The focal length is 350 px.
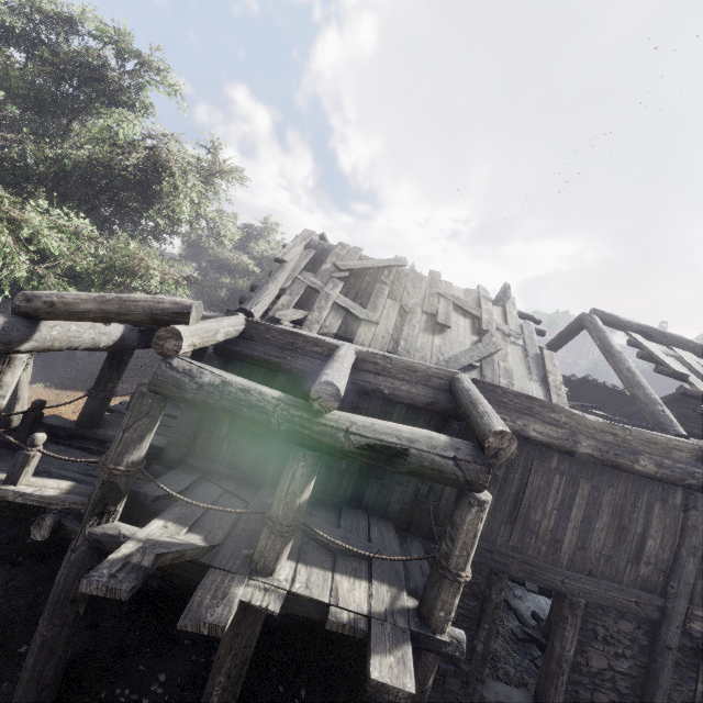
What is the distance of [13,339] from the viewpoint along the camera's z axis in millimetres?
4727

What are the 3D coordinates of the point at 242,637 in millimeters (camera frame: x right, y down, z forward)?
(-1393, 3647, 4480)

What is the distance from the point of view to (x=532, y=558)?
6570 millimetres

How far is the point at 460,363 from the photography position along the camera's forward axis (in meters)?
7.90

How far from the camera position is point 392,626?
4.30 metres

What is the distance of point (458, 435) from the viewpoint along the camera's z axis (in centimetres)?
656

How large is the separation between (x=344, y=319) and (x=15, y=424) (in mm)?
12282

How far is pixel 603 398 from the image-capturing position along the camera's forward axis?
14.3 m

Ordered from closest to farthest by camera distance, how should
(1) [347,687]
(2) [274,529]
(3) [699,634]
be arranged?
(2) [274,529] < (1) [347,687] < (3) [699,634]

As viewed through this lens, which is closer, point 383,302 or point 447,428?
point 447,428

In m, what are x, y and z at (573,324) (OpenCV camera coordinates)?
(7.34, -0.89, 11.60)

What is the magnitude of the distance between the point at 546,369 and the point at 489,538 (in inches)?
164

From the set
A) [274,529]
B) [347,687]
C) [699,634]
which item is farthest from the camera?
[699,634]

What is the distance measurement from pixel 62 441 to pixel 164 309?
13.9ft

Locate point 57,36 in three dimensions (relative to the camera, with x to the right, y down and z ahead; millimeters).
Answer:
(-8431, -9030, 10086)

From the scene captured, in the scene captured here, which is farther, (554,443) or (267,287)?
(267,287)

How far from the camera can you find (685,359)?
9.78 m

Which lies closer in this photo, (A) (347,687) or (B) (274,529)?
(B) (274,529)

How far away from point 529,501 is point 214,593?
555 cm

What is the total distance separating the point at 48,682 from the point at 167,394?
400 cm

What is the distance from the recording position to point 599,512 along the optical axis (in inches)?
260

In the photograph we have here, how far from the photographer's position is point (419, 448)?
443 centimetres

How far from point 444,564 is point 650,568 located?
505 cm
